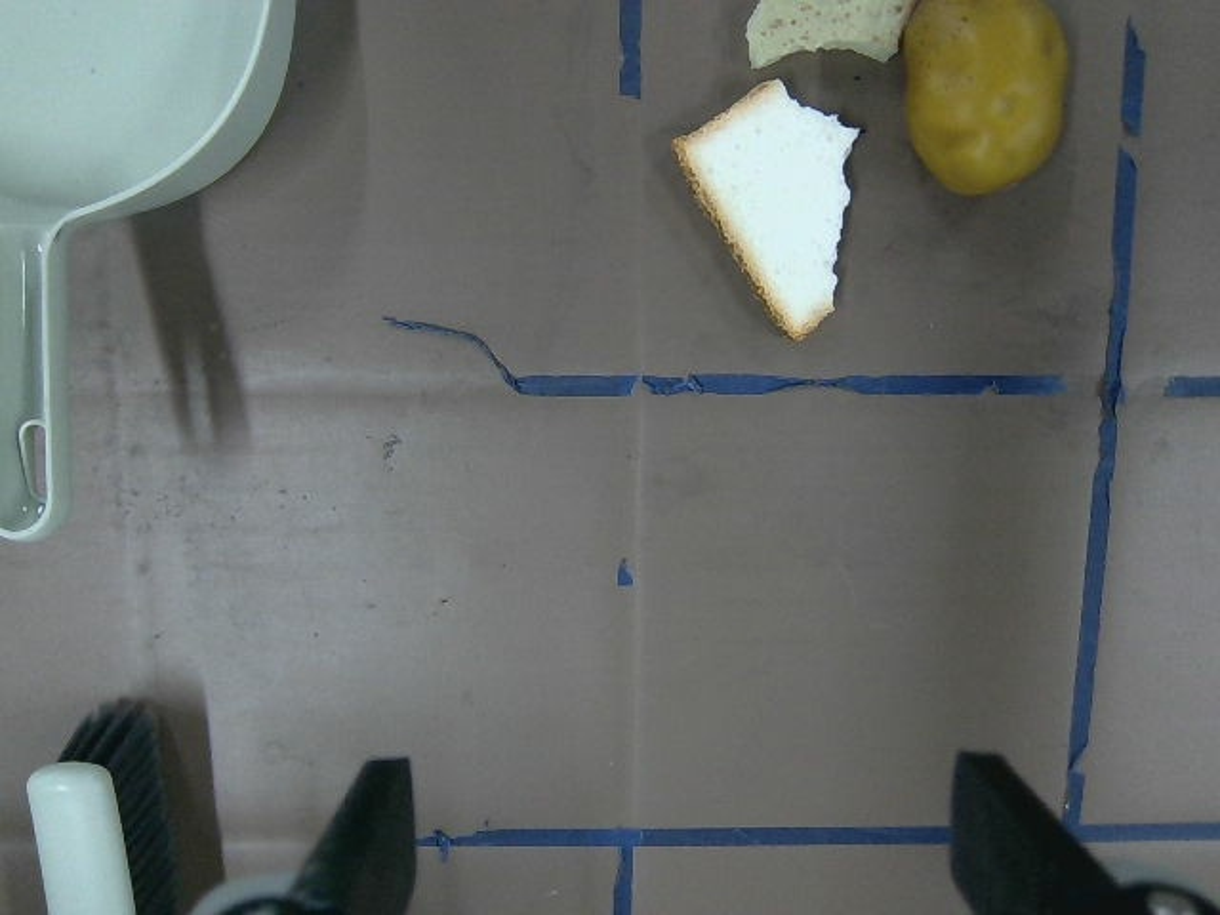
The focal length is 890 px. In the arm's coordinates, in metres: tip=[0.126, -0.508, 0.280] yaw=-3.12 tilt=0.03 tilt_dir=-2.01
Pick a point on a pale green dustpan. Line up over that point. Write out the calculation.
Pale green dustpan: at (134, 100)
Where the gripper would land: (631, 525)
Offset right in the image: about -0.227 m
Offset up in the image: about 0.208 m
Image right, in the arm's axes = (cos(yaw), sin(yaw)) = (cos(-3.12), sin(-3.12)) = (-1.000, -0.022)
Image up, in the arm's axes = (-sin(yaw), cos(yaw)) = (0.022, -1.000)
Move = offset right * image right + offset up * image up = -0.227 * (-1.000, -0.022) + 0.208 * (0.022, -1.000) = (0.232, -0.203) m
New position = tip + move = (0.126, -0.508) + (0.232, -0.203) = (0.358, -0.711) m
Length of the move = sqrt(0.232^2 + (-0.203)^2) = 0.308 m
Lined up before the move (within 0.02 m)? 0.308 >= 0.02, so no
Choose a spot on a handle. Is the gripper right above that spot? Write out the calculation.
Handle: at (44, 361)
Where the gripper would land: (631, 525)
Offset right in the image: about -0.233 m
Offset up in the image: about 0.085 m
Image right, in the arm's axes = (cos(yaw), sin(yaw)) = (cos(-3.12), sin(-3.12)) = (-1.000, -0.022)
Image up, in the arm's axes = (-sin(yaw), cos(yaw)) = (0.022, -1.000)
Move = offset right * image right + offset up * image up = -0.233 * (-1.000, -0.022) + 0.085 * (0.022, -1.000) = (0.235, -0.080) m
New position = tip + move = (0.126, -0.508) + (0.235, -0.080) = (0.361, -0.588) m
Length of the move = sqrt(0.235^2 + (-0.080)^2) = 0.248 m
Lined up (within 0.02 m)? 0.248 >= 0.02, so no
